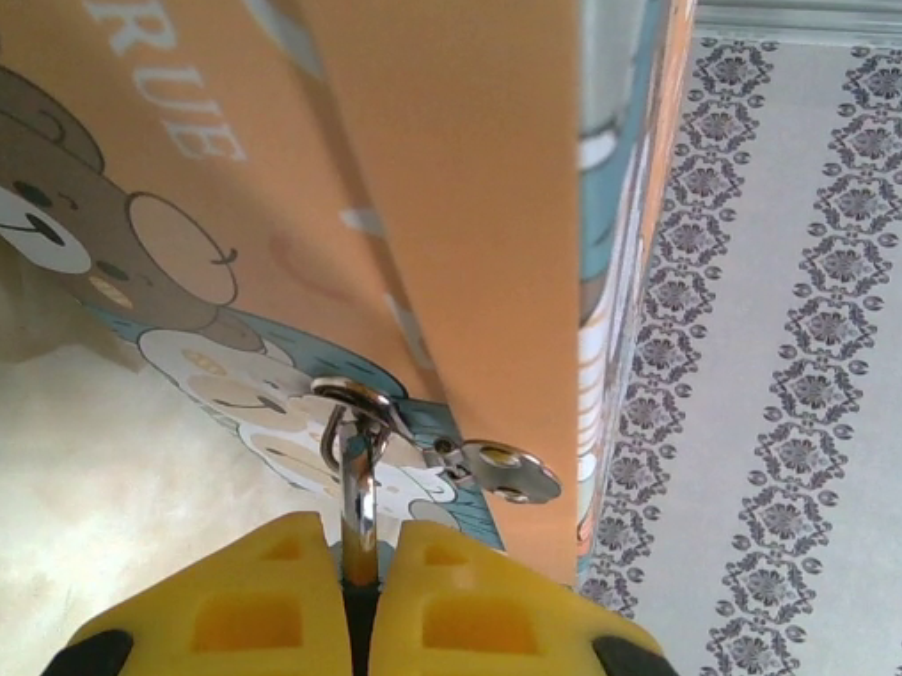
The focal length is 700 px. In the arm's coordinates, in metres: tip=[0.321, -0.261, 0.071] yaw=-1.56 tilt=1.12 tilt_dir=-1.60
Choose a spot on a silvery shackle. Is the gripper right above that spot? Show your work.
Silvery shackle: pixel (361, 485)
Where the gripper would land: (59, 440)
Error right in the image ≈ -0.002 m
Error up in the image ≈ 0.015 m, ignoring height (the point only appears below the landing spot because of the viewpoint)
Image right, in the arm's axes = (cos(yaw), sin(yaw)) = (cos(-1.56), sin(-1.56)) = (0.011, -1.000)
Image up, in the arm's axes = (-sin(yaw), cos(yaw)) = (1.000, 0.011)
Move = error right * image right + error up * image up = -0.002 * (0.011, -1.000) + 0.015 * (1.000, 0.011) = (0.015, 0.002) m
Target = tip + move = (0.321, -0.261) + (0.015, 0.002) = (0.336, -0.259) m
Length of the move = sqrt(0.015^2 + 0.002^2) = 0.015 m
Lined up (within 0.02 m)? 0.015 < 0.02, so yes
